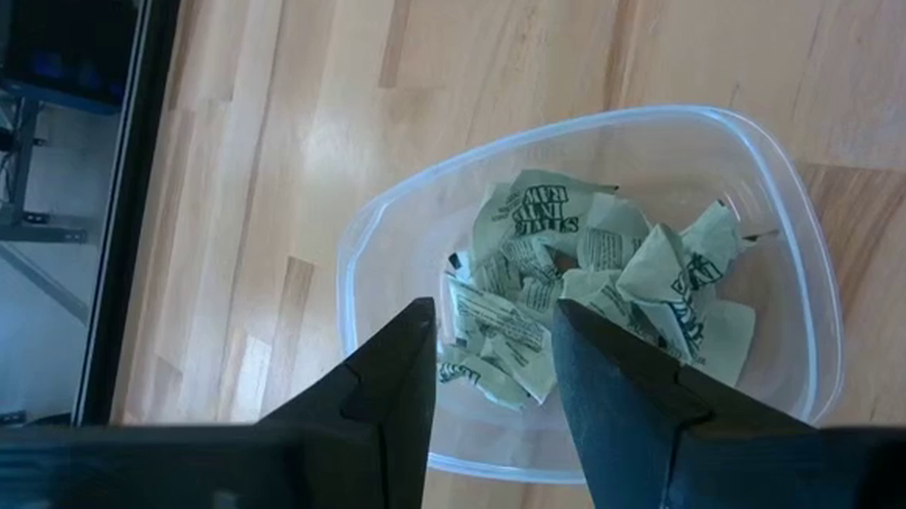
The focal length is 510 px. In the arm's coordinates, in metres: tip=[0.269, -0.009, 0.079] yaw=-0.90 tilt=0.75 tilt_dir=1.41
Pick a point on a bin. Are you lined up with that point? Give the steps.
Bin: at (797, 244)
Spot straight below the gripper: (602, 322)
Gap right in the picture ~ 0.060 m
Gap up in the picture ~ 0.023 m
Picture right, in the arm's axes = (cos(yaw), sin(yaw)) = (cos(-0.90), sin(-0.90)) = (0.622, -0.783)
Picture up, in the arm's axes = (-sin(yaw), cos(yaw)) = (0.783, 0.622)
Move = gap right * picture right + gap up * picture up = 0.060 * (0.622, -0.783) + 0.023 * (0.783, 0.622) = (0.055, -0.033) m
New position = tip + move = (0.269, -0.009) + (0.055, -0.033) = (0.324, -0.042) m
Distance to move = sqrt(0.055**2 + (-0.033)**2) = 0.064 m
Lined up (within 0.02 m)? 0.064 >= 0.02, so no
